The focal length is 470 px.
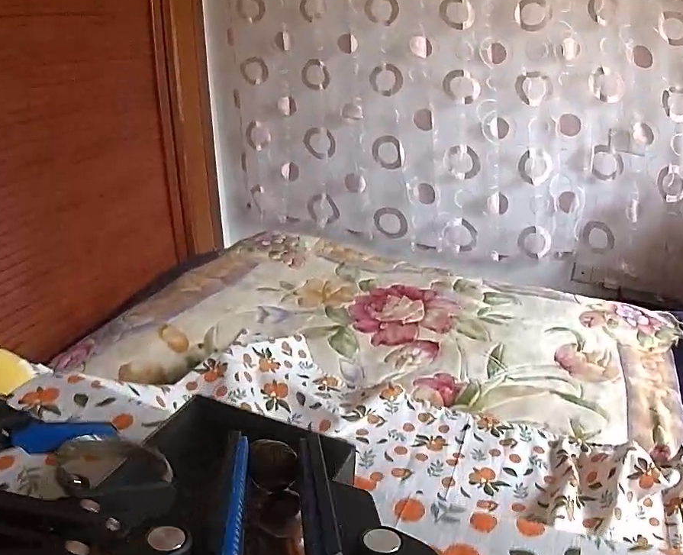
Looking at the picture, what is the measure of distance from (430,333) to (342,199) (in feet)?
4.133

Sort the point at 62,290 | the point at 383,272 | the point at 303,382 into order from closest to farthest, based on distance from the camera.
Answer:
the point at 303,382 → the point at 62,290 → the point at 383,272

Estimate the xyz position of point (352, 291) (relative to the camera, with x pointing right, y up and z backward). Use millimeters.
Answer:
(29, -36, -1262)

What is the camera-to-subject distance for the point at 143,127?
1178 millimetres

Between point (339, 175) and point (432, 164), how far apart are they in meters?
0.442

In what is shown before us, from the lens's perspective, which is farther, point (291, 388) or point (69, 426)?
point (291, 388)

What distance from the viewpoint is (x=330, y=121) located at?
208.2cm

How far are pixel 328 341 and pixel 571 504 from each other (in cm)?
62.9

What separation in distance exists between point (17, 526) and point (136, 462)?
15.1 centimetres

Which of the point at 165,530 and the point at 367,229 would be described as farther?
the point at 367,229

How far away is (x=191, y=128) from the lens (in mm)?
2110

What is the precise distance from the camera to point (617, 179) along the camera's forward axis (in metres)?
1.689

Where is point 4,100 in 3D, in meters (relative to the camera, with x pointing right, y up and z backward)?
(-0.684, 0.404, -0.756)

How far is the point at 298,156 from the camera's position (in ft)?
7.236

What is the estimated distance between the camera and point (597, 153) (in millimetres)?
1695

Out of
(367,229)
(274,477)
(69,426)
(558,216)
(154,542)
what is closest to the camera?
(154,542)

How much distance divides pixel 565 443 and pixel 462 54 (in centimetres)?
160.4

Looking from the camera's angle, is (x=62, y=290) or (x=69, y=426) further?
(x=62, y=290)

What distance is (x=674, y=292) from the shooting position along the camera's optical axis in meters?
1.709

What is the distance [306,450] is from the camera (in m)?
0.106

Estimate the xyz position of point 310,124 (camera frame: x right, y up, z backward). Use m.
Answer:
(-0.126, 0.718, -2.117)

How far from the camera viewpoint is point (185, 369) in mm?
884

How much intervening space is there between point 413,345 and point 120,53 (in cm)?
104.0
